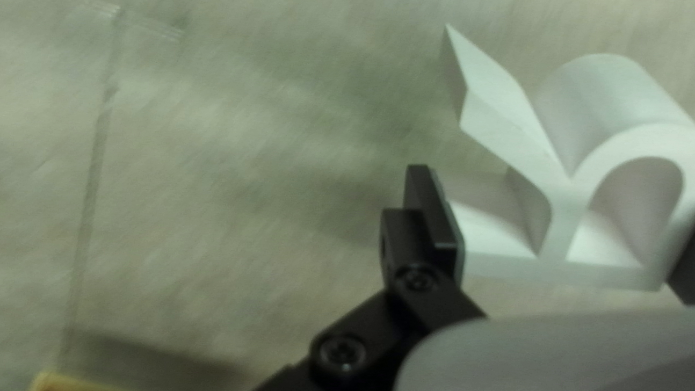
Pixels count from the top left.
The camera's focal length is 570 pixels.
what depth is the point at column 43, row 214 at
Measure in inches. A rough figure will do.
The camera is 12 inches from the point at column 43, row 214.
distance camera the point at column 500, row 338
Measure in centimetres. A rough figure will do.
Estimated at 8 centimetres.
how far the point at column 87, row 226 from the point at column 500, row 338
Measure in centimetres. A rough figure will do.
Estimated: 29 centimetres.
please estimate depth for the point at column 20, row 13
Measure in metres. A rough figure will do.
0.23 metres.
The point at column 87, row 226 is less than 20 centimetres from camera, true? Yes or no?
no
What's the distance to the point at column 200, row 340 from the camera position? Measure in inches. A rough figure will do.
15 inches, roughly.
